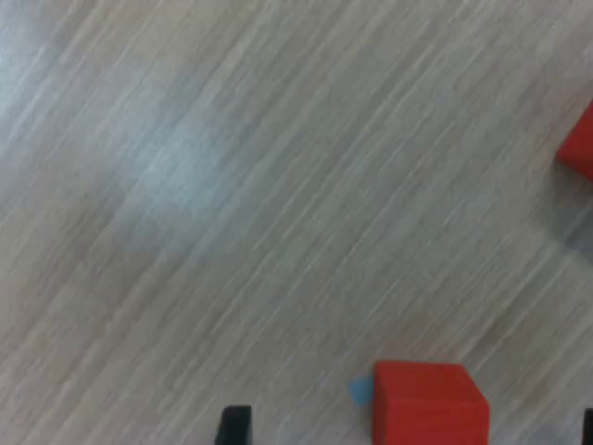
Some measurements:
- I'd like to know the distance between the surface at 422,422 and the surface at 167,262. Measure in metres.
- 0.081 m.
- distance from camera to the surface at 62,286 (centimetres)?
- 16.6 cm.
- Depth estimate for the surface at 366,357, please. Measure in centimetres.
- 16.6 cm.
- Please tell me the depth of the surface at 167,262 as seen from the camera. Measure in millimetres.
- 164 mm.
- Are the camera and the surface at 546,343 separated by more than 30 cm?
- No.
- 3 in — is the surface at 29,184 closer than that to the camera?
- No.
